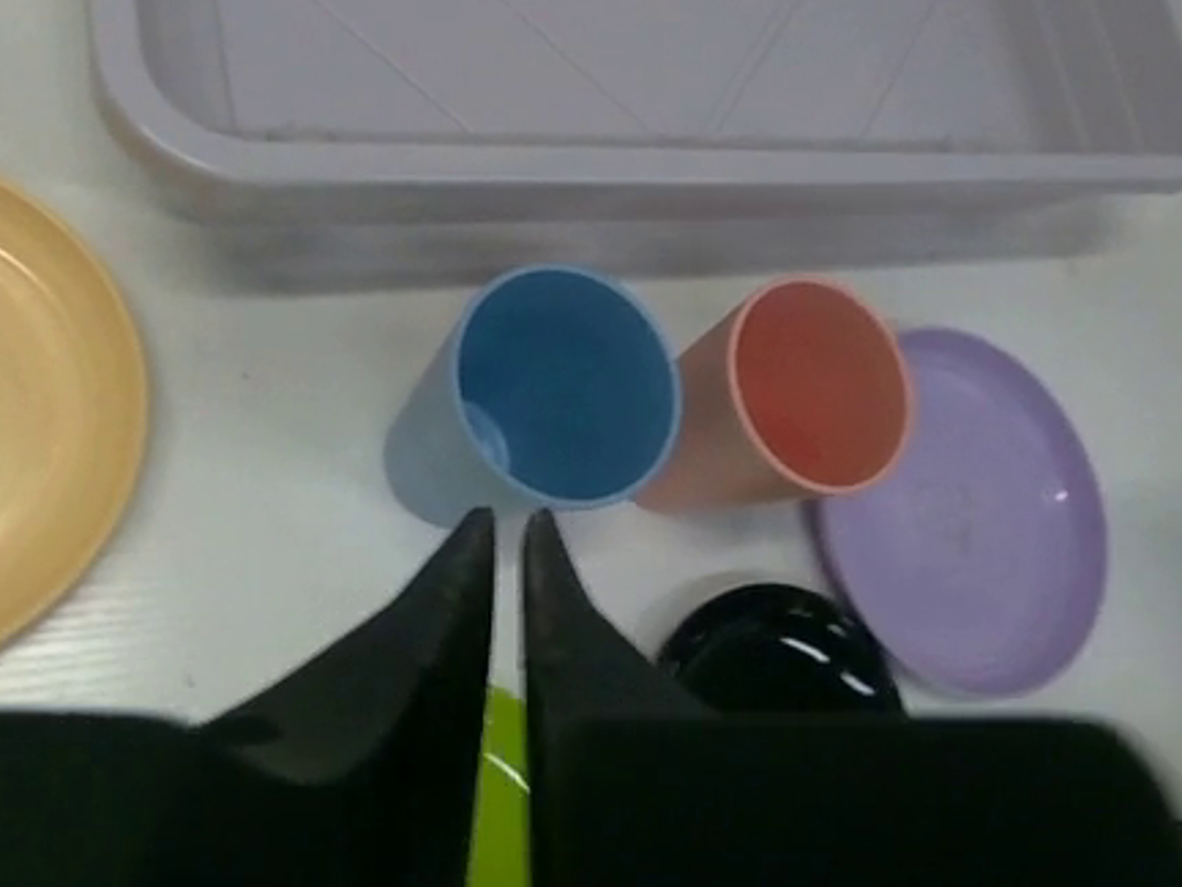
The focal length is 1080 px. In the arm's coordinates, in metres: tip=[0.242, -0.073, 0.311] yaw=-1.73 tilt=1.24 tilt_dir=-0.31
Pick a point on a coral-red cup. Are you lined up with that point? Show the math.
Coral-red cup: pixel (795, 386)
Where the gripper would land if lowered vertically: (212, 670)
Error right in the picture ≈ 0.216 m
Error up in the picture ≈ 0.121 m
Picture right, in the arm's axes = (cos(yaw), sin(yaw)) = (cos(-1.73), sin(-1.73)) = (-0.159, -0.987)
Picture up, in the arm's axes = (-sin(yaw), cos(yaw)) = (0.987, -0.159)
Move = error right × picture right + error up × picture up = 0.216 × (-0.159, -0.987) + 0.121 × (0.987, -0.159) = (0.085, -0.232) m
Goal = tip + move = (0.242, -0.073) + (0.085, -0.232) = (0.327, -0.305) m
Length of the move = √(0.085² + (-0.232)²) = 0.247 m
Lined up (within 0.02 m)? 0.247 ≥ 0.02, so no
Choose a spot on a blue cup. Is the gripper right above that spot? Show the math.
Blue cup: pixel (544, 405)
Where the gripper would land if lowered vertically: (212, 670)
Error right in the picture ≈ 0.116 m
Error up in the picture ≈ 0.110 m
Picture right, in the arm's axes = (cos(yaw), sin(yaw)) = (cos(-1.73), sin(-1.73)) = (-0.159, -0.987)
Picture up, in the arm's axes = (-sin(yaw), cos(yaw)) = (0.987, -0.159)
Move = error right × picture right + error up × picture up = 0.116 × (-0.159, -0.987) + 0.110 × (0.987, -0.159) = (0.090, -0.132) m
Goal = tip + move = (0.242, -0.073) + (0.090, -0.132) = (0.332, -0.205) m
Length of the move = √(0.090² + (-0.132)²) = 0.160 m
Lined up (within 0.02 m)? 0.160 ≥ 0.02, so no
